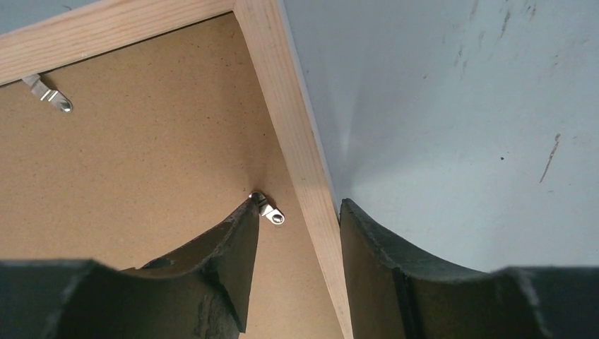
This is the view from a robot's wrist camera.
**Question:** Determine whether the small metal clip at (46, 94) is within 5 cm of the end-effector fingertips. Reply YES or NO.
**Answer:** NO

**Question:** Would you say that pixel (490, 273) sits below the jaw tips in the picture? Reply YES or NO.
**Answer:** YES

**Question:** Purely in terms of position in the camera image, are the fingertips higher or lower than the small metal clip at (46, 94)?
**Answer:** lower

